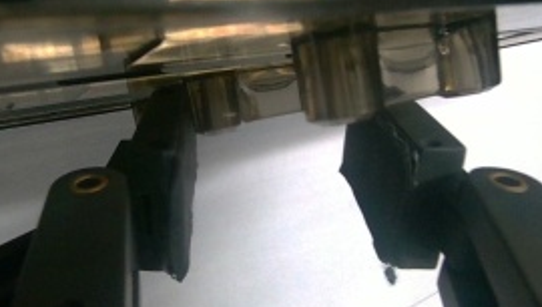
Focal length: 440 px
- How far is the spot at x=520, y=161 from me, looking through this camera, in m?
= 0.244
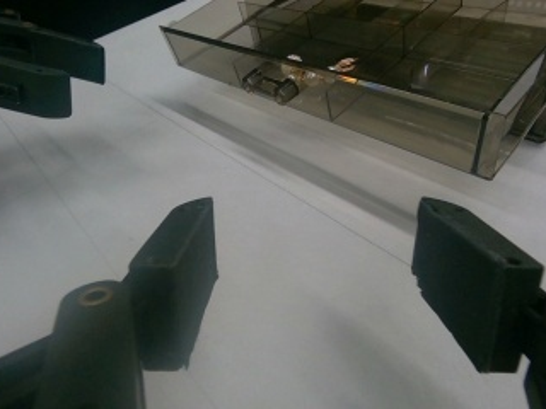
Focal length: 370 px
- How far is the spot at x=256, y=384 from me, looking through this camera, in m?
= 0.132
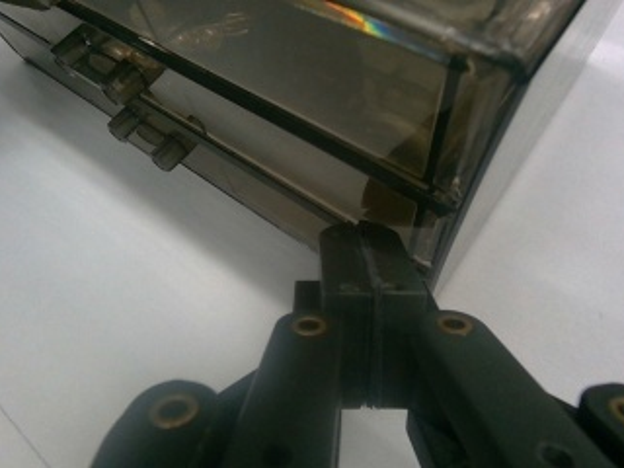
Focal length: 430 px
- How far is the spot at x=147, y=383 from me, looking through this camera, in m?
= 0.138
